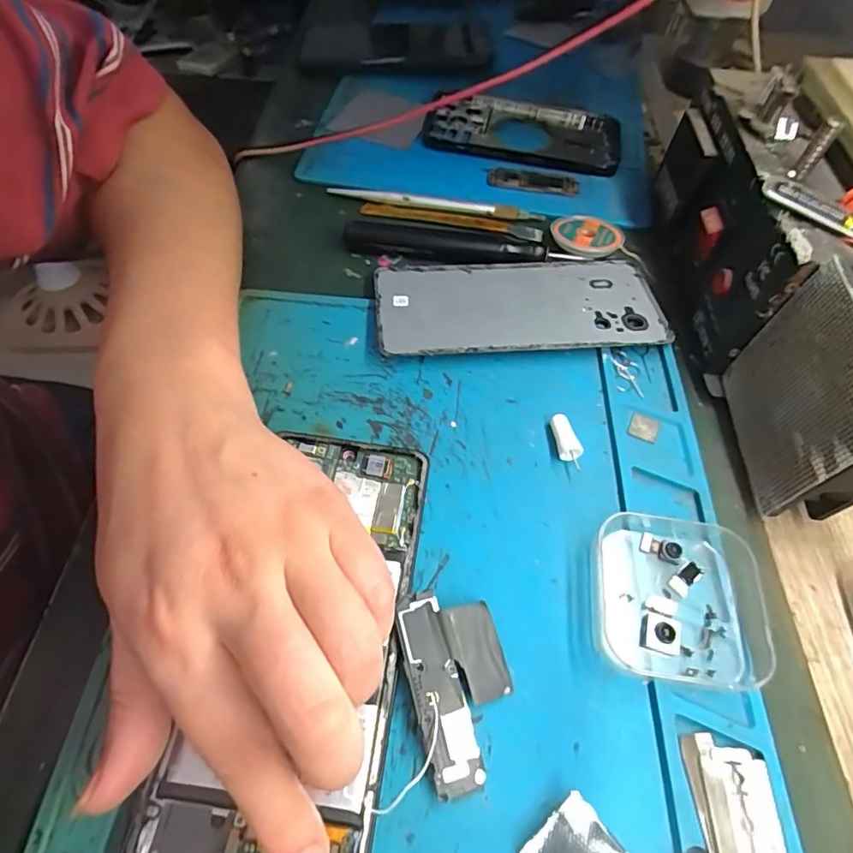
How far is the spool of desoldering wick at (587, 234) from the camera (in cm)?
32.8
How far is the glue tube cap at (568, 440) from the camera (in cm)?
25.0
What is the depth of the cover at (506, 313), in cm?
29.8
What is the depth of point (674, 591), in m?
0.20
